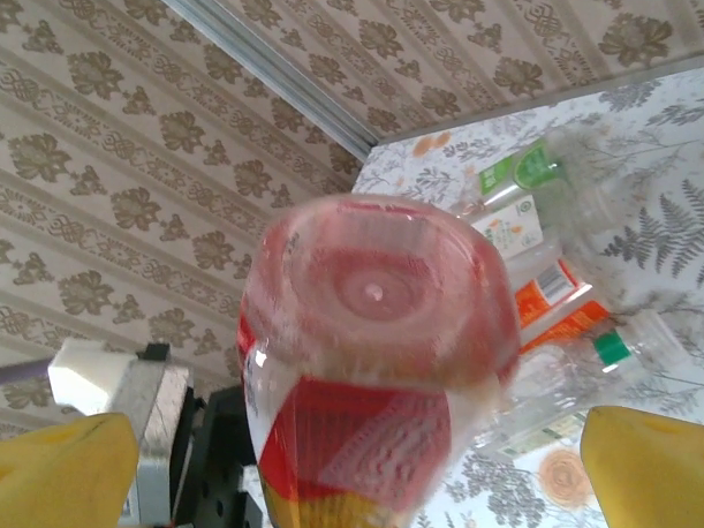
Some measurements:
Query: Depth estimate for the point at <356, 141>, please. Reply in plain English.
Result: The point at <356, 141> appears at a camera distance of 34.0 in.
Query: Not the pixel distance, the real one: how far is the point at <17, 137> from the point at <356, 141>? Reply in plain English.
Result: The straight-line distance between the point at <17, 137> and the point at <356, 141> is 21.0 in.
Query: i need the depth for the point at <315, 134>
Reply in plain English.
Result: The camera sees the point at <315, 134> at a depth of 33.0 in.
